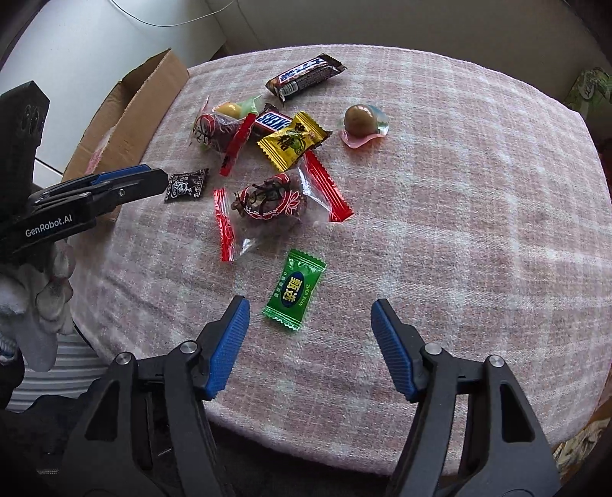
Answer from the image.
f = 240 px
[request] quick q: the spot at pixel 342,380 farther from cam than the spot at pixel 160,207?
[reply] No.
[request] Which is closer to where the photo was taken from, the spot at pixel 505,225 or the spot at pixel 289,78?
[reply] spot at pixel 505,225
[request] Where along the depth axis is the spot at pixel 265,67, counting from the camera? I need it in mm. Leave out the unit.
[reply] 227
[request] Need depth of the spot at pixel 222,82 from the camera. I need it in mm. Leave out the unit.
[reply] 237
